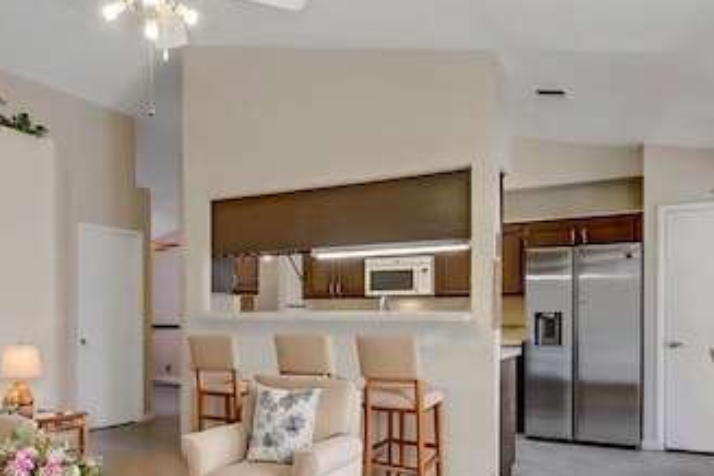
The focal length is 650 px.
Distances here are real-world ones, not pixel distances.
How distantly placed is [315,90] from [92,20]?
2.11 m

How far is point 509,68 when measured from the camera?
5047mm

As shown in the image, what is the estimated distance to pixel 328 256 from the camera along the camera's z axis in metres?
6.02

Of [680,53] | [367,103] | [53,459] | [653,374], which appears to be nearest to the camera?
[53,459]

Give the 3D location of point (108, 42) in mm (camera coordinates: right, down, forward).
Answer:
(-2347, -1808, 6098)

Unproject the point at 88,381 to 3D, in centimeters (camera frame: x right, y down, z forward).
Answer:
(-277, 147, 628)

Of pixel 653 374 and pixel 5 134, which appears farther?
pixel 653 374

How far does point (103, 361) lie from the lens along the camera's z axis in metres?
6.49

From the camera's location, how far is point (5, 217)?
457 centimetres

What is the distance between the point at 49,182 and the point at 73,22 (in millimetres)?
1580

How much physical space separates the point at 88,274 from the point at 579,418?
503cm

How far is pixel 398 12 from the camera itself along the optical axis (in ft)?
14.4

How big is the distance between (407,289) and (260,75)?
2.16 m

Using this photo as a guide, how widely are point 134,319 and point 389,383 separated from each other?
3.77 meters

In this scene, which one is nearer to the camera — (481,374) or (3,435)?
(3,435)

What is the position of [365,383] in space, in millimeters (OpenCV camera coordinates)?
(48, 1019, 4488)

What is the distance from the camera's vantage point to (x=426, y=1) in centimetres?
418

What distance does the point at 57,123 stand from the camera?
6157 millimetres

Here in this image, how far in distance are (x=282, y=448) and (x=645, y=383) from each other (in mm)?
4186

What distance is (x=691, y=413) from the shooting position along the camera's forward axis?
6.05 m

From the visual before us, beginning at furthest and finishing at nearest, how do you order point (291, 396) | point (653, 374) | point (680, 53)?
1. point (653, 374)
2. point (680, 53)
3. point (291, 396)

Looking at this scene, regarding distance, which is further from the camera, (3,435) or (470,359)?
(470,359)

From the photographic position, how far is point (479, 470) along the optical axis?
450cm
